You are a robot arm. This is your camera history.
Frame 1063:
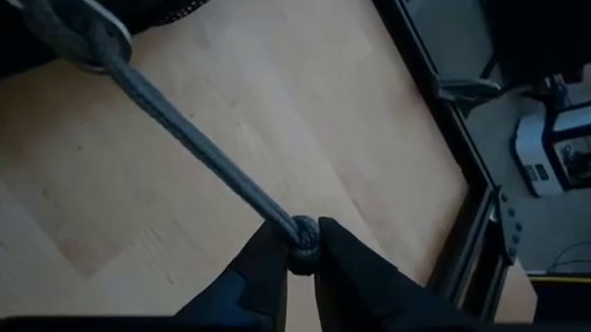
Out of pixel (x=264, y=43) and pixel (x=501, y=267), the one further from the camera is pixel (x=501, y=267).
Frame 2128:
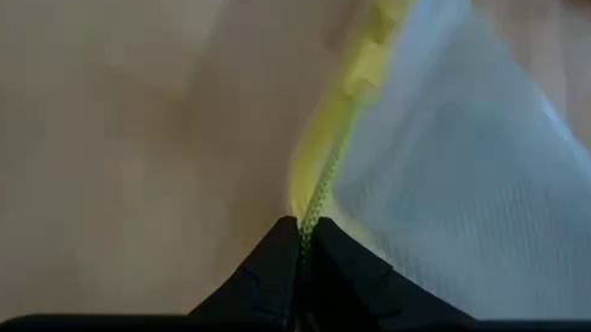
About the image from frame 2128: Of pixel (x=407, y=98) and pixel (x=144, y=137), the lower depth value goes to pixel (x=144, y=137).
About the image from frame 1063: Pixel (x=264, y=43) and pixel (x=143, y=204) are 0.139 m apart.
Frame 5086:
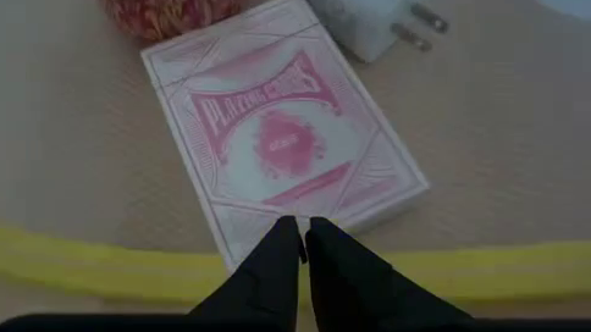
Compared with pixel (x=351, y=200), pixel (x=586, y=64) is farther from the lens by 0.032 m.
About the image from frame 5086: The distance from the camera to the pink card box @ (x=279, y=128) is 0.148 m.
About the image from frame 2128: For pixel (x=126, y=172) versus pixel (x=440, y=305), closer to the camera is pixel (x=440, y=305).
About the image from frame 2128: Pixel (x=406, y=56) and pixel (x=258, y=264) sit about 0.233 m from each other.
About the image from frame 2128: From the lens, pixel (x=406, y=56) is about 0.274 m away.
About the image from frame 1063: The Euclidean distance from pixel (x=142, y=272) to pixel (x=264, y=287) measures 0.135 m.
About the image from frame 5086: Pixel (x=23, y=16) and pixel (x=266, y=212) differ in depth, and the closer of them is pixel (x=266, y=212).
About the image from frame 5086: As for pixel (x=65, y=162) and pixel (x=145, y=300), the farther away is pixel (x=65, y=162).
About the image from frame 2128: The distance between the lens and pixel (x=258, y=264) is 0.075 m.
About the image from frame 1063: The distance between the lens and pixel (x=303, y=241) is 0.093 m.
